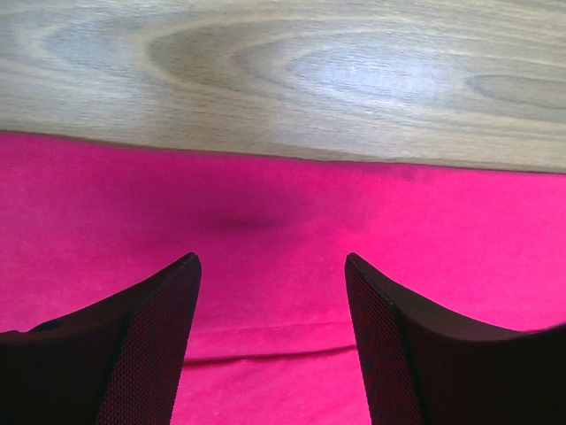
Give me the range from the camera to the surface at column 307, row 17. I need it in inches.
about 5.7 inches
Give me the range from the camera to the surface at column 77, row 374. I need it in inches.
about 2.5 inches
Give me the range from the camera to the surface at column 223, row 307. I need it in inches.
about 7.3 inches
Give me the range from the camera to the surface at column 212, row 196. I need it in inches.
about 6.4 inches
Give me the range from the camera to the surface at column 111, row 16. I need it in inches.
about 5.0 inches
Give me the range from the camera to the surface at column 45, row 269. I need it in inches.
about 6.1 inches
